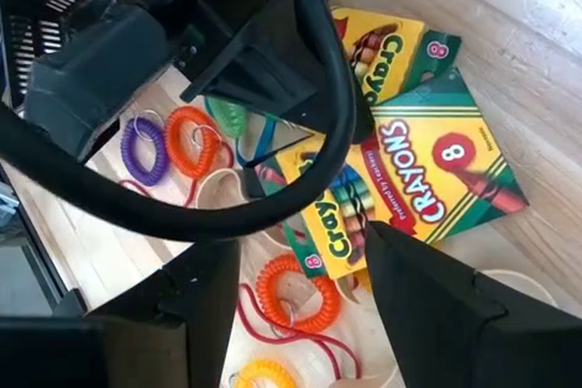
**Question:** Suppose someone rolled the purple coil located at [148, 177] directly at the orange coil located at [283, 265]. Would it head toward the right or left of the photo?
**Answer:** right

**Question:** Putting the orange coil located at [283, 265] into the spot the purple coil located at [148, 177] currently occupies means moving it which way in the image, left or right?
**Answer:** left

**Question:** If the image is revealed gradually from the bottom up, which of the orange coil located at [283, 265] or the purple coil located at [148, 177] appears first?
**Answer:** the orange coil

